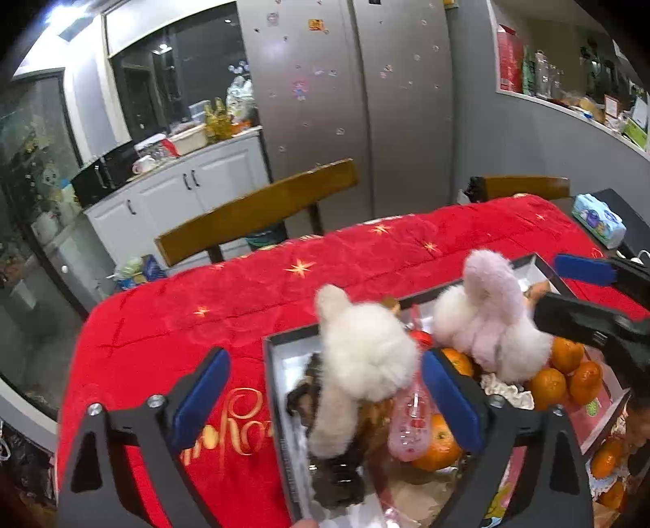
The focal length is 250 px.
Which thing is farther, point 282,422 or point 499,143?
point 499,143

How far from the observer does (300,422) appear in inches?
6.81

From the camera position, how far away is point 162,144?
3.861 feet

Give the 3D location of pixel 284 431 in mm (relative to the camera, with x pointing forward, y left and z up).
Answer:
(154, 30, -111)

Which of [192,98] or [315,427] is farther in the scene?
[192,98]

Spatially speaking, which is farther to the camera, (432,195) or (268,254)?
(432,195)

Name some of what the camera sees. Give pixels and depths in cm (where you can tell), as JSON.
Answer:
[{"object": "cream plush toy", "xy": [361, 365], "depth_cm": 11.8}, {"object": "red cloth", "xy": [243, 293], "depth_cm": 29.0}, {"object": "clear pink bottle", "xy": [410, 423]}, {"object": "tissue pack", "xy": [597, 219]}, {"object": "pale pink plush rabbit", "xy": [495, 308], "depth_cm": 13.0}, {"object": "dark-rimmed box", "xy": [272, 358], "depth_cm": 18.9}]

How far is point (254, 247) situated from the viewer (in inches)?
55.02

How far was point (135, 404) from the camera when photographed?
18.4 centimetres

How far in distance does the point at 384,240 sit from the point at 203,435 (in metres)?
0.303

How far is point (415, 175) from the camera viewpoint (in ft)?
3.559

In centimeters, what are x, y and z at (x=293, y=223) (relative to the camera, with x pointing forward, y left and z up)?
(122.9, 16.1, 27.8)

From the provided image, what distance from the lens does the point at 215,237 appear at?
51.2cm

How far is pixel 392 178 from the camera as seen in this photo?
1077mm

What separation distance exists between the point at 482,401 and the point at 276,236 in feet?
4.418

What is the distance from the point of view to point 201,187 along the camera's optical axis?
1268mm

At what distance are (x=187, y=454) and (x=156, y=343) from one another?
14.8 centimetres

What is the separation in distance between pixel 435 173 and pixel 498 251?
1000 millimetres
